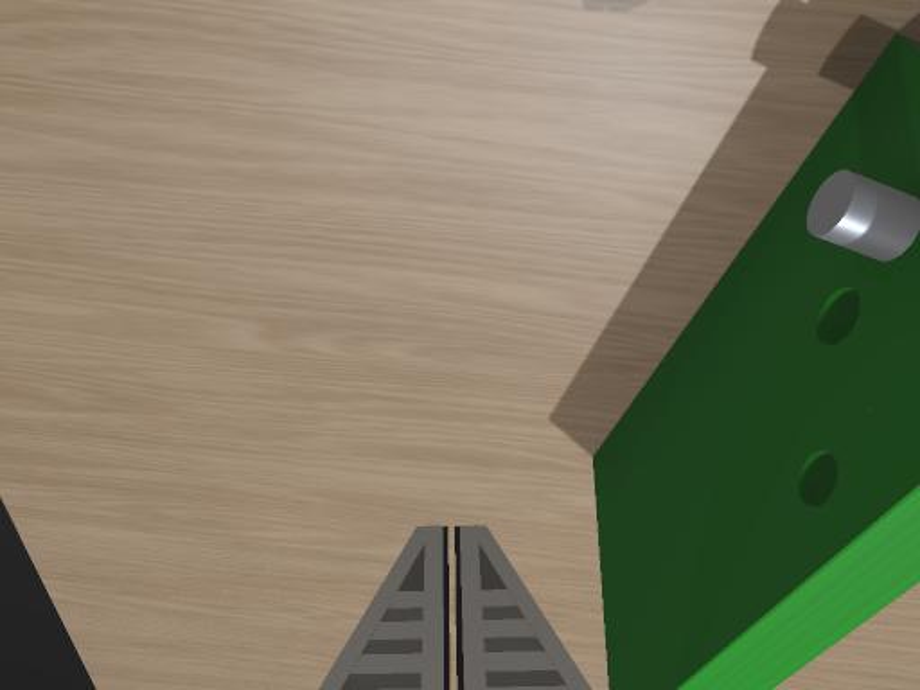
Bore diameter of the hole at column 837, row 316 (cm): 1.6
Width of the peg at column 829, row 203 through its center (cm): 1.6
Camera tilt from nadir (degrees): 40
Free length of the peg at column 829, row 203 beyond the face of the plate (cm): 1.8
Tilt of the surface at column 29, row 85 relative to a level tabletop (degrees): 0
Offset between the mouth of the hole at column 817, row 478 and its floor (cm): 0.5
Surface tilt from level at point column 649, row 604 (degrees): 90
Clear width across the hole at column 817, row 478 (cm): 1.4
